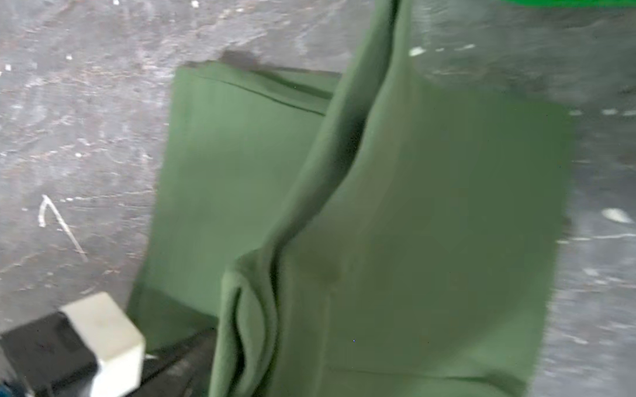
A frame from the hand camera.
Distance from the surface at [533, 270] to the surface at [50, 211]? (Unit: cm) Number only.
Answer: 32.8
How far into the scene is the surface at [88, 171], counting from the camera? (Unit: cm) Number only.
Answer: 28.0
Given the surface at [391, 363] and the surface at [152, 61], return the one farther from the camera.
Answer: surface at [152, 61]
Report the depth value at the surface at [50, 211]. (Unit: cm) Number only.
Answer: 28.3
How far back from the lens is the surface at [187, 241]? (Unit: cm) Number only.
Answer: 25.8
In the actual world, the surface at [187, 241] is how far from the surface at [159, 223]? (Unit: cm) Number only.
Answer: 2.6
